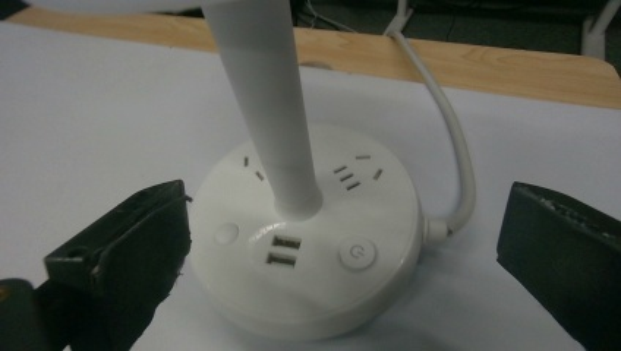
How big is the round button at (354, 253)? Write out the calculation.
Real span ~ 1.5 cm
Edge pixels: (340, 253), (375, 253)
Apparent span = 375 - 340 = 35 px
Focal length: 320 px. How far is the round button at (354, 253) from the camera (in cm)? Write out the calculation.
Distance = focal length * real span / apparent span = 320 * 1.5 / 35 = 13.7 cm
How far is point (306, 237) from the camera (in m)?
0.149
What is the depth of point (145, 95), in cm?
29.0
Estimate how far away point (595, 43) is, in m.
1.309
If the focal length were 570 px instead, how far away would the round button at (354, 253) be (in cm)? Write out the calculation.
Distance = focal length * real span / apparent span = 570 * 1.5 / 35 = 24.4 cm
